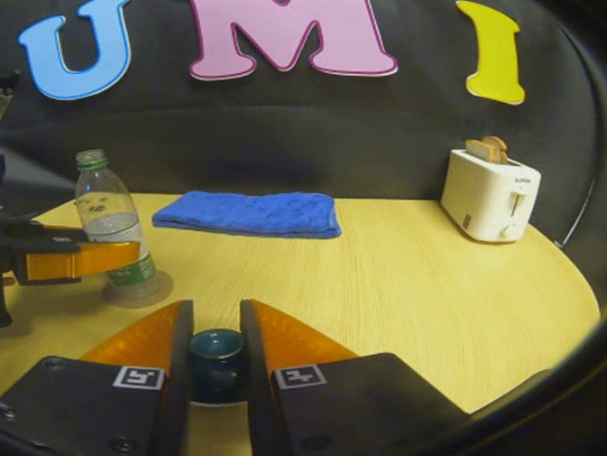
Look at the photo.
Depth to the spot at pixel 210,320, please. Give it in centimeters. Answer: I'd estimate 29 cm.
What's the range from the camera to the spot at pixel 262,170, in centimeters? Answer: 57 cm, roughly.
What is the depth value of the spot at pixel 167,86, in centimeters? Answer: Around 40 cm.
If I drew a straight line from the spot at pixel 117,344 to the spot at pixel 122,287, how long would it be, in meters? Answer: 0.25 m
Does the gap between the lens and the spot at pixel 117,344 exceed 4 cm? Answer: yes
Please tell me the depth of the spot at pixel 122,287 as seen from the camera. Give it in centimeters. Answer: It's about 27 cm away.
